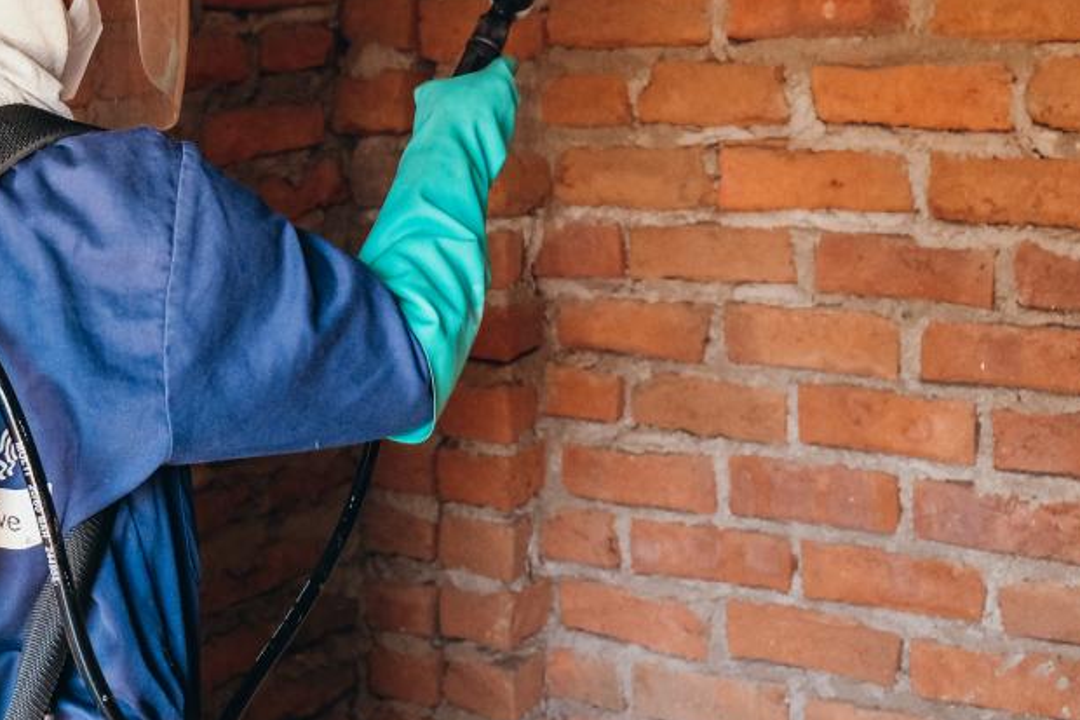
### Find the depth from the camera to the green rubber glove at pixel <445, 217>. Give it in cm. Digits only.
190.6

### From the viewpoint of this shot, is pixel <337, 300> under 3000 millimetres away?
Yes

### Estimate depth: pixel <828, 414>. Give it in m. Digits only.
2.482

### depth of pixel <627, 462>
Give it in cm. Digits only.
262.6

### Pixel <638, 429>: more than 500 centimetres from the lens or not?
No

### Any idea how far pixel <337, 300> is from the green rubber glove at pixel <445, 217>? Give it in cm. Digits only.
17.5

